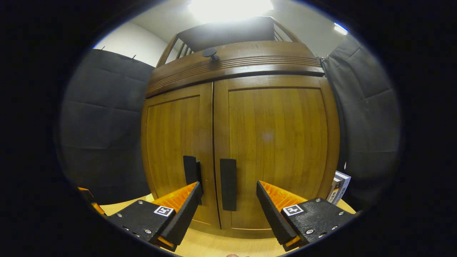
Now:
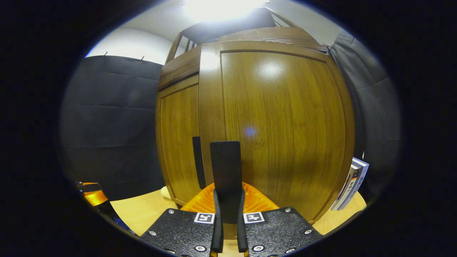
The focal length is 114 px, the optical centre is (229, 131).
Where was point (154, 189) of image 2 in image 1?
[138, 195]
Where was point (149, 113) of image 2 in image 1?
[133, 116]
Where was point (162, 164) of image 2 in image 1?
[149, 175]
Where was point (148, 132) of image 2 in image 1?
[131, 137]
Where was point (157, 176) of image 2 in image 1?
[140, 182]
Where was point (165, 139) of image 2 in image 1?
[152, 150]
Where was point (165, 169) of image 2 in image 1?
[151, 179]
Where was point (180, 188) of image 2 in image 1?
hidden
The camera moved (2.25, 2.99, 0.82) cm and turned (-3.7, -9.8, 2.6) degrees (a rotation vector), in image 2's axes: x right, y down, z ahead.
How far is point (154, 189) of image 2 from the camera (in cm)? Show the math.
Match in image 1: (138, 195)
Lens distortion: too large to triangulate
Depth by eye ≈ 93.0 cm
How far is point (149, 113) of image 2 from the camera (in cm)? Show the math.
Match in image 1: (133, 116)
Lens distortion: too large to triangulate
Depth by eye ≈ 96.2 cm
